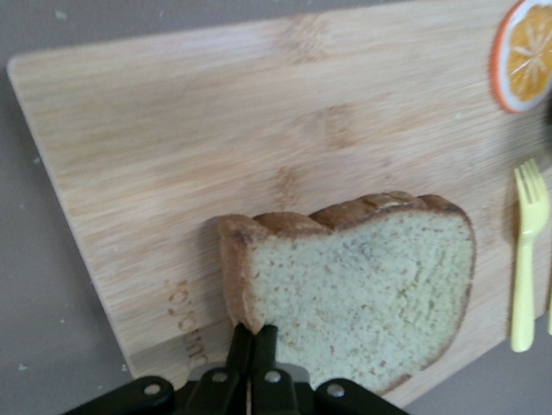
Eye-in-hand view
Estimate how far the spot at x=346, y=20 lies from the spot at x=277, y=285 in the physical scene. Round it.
My estimate is 11 cm.

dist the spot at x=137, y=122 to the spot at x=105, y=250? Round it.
It's about 5 cm.

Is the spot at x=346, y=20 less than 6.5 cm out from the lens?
No.

